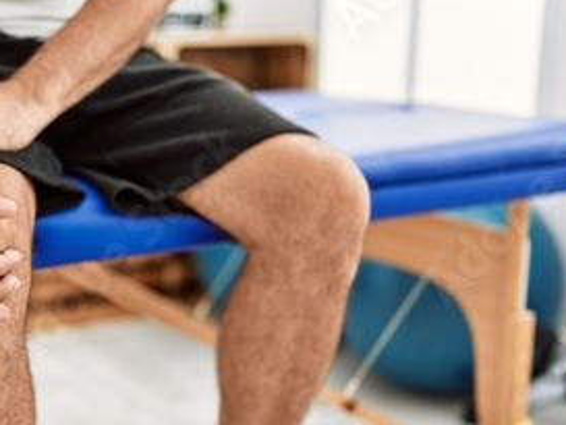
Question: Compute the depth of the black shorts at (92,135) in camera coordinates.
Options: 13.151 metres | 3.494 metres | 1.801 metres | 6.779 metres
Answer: 1.801 metres

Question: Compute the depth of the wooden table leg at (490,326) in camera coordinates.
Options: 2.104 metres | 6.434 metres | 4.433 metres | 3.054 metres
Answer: 2.104 metres

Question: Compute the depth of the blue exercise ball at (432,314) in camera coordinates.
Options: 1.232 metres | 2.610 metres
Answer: 2.610 metres

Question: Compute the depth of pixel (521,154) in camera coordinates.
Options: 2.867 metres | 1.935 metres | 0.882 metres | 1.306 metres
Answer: 1.935 metres

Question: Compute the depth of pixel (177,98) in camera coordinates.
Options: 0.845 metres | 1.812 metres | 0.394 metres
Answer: 1.812 metres

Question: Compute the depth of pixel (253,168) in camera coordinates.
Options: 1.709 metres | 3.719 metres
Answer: 1.709 metres

